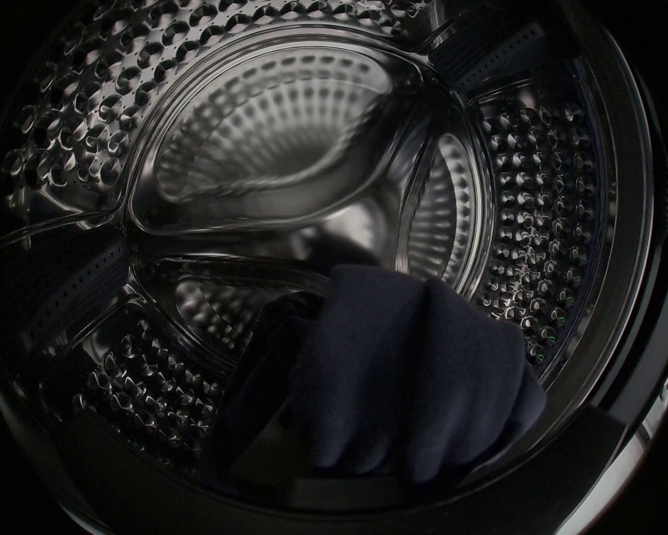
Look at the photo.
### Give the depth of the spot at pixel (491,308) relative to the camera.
approximately 21.9cm

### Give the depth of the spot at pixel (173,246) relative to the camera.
approximately 15.2cm

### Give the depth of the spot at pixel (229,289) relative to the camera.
approximately 19.1cm

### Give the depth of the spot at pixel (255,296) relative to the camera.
approximately 19.8cm

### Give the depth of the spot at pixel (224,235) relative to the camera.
approximately 15.7cm

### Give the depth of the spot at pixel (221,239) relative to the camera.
approximately 15.7cm

